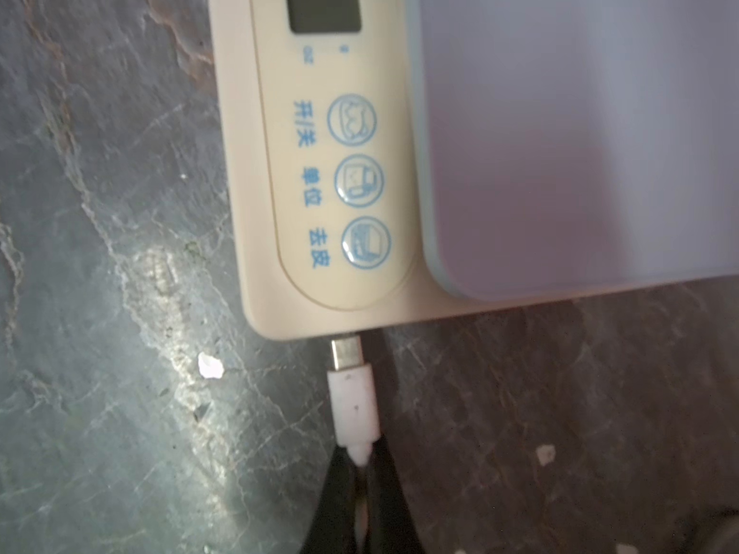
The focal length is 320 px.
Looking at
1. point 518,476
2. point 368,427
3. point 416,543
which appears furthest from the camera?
point 518,476

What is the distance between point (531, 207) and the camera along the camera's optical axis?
7.9 cm

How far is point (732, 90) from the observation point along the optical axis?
0.296 feet

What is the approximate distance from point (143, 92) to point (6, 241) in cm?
5.6

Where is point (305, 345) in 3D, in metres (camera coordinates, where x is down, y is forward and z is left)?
(0.020, 0.101, 0.021)

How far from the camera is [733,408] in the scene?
0.424ft

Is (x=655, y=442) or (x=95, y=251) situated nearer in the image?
(x=95, y=251)

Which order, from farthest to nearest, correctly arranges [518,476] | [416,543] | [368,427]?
1. [518,476]
2. [368,427]
3. [416,543]

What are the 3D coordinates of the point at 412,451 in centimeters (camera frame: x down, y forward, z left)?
(5.4, 10.8, -1.4)

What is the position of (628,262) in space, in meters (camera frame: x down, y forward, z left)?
(-0.003, 0.084, -0.064)

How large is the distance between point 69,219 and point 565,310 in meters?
0.160

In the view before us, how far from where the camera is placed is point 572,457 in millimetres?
118

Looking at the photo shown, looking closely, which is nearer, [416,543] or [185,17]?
[416,543]

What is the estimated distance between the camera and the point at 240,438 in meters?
0.098

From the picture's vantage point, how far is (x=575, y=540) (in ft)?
0.392

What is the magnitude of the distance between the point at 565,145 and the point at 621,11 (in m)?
0.037

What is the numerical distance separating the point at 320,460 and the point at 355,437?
0.028m

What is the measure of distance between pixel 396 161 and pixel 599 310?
0.297ft

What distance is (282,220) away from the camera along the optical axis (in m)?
0.079

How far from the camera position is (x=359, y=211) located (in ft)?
0.270

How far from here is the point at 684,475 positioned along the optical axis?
4.98 inches

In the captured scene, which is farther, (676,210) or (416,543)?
(676,210)

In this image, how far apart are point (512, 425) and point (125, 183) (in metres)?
0.143
